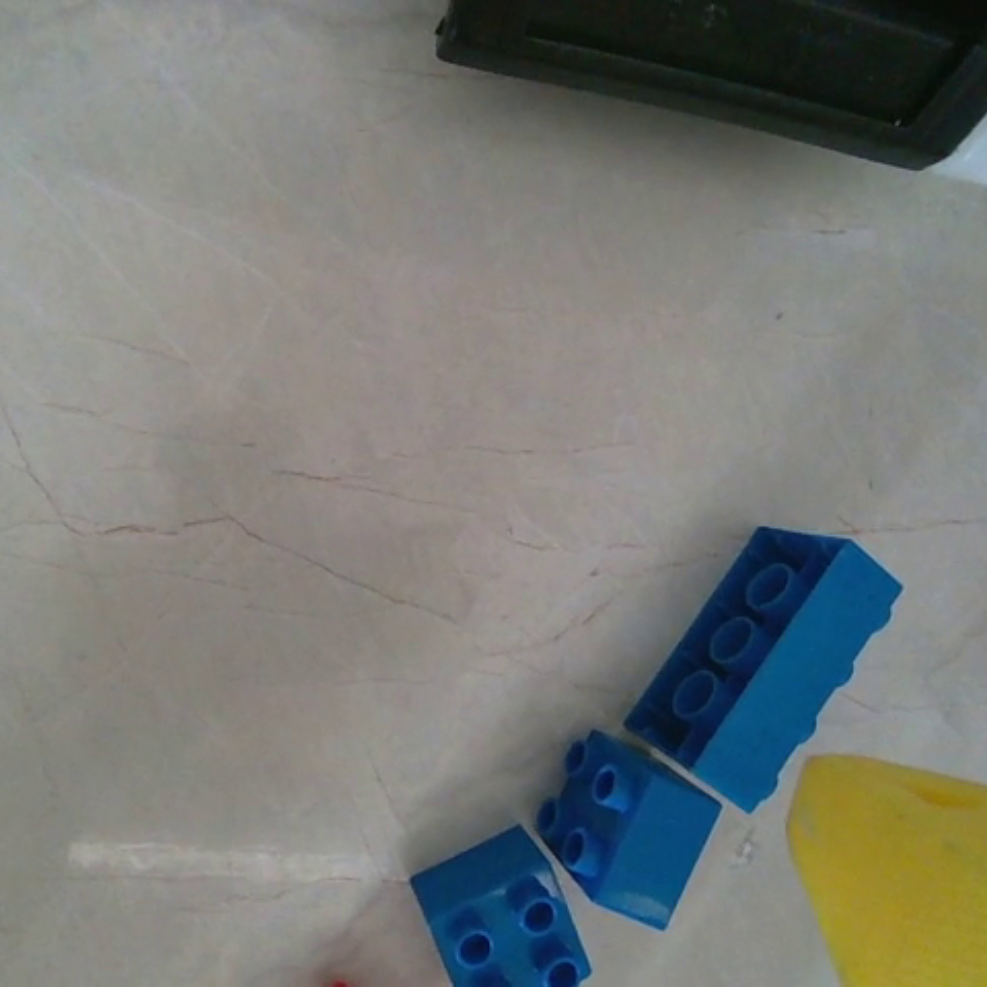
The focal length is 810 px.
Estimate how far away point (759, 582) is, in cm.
20.0
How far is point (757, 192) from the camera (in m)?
0.207
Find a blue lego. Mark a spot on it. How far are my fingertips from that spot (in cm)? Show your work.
Where the fingertips would meet: pixel (385, 801), depth ≈ 9.3 cm
Blue lego: pixel (776, 638), depth ≈ 18.1 cm
Ahead = object depth − fingertip depth = 18.1 − 9.3 = 8.8 cm
Right of the fingertips ≈ 8.9 cm
Down from the fingertips ≈ -0.3 cm
Straight-line distance = √(ahead² + right² + down²) = √(8.8² + 8.9² + (-0.3)²) = 12.5 cm
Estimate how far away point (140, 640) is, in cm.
18.5
